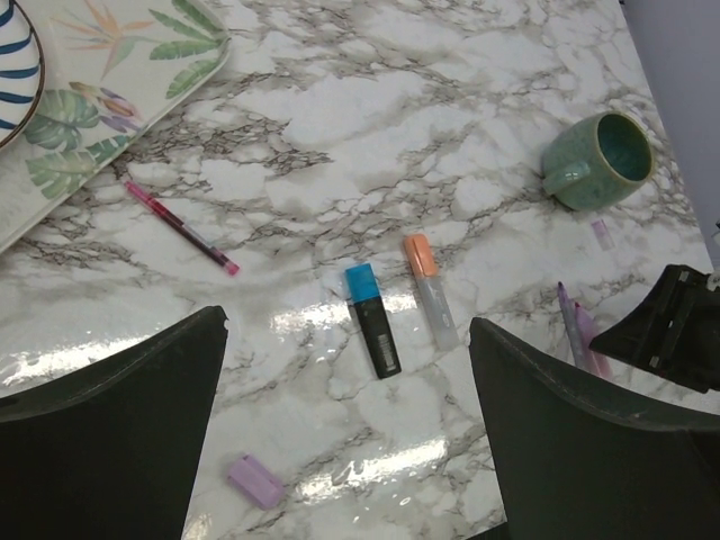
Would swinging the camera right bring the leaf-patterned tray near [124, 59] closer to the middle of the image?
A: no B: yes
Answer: A
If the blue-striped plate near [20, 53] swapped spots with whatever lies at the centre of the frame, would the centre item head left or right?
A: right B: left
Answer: B
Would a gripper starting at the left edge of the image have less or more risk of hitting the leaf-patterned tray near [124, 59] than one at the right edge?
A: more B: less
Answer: A
